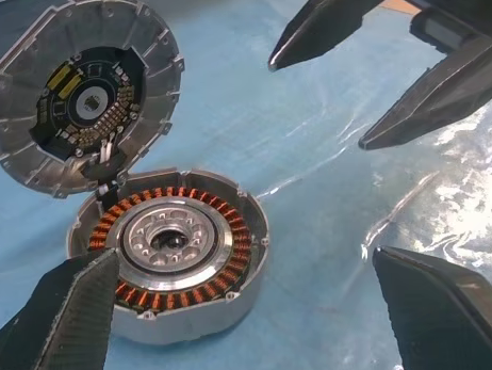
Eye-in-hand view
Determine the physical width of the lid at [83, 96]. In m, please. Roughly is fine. 0.09 metres
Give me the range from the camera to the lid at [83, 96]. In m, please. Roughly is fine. 0.18 metres
